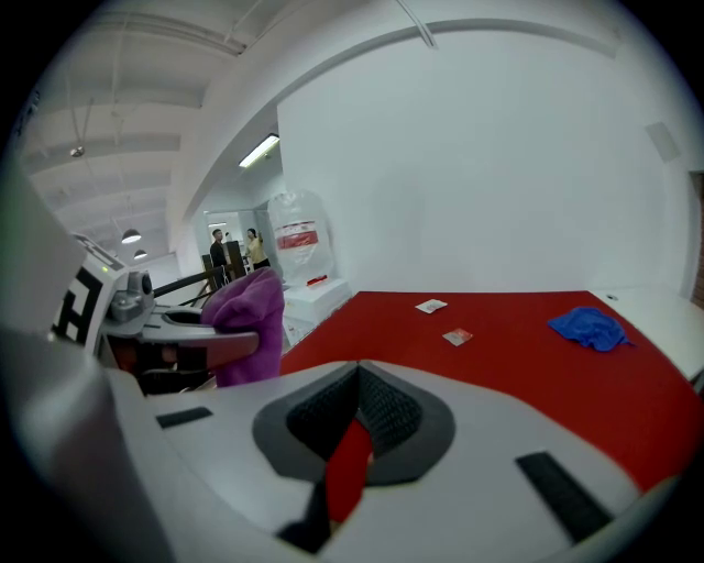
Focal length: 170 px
- Tell me the depth offset from the point at x=266, y=366 to the point at x=498, y=257.
- 42.3 cm
- Judging by depth only, is the point at x=347, y=166 nearer to the viewer than the point at x=351, y=330?
- no
- From the camera, how far is the point at x=319, y=203?
- 76.9 cm
- Of the point at x=235, y=223 and the point at x=475, y=249, which is a longer way from the camera?
- the point at x=235, y=223
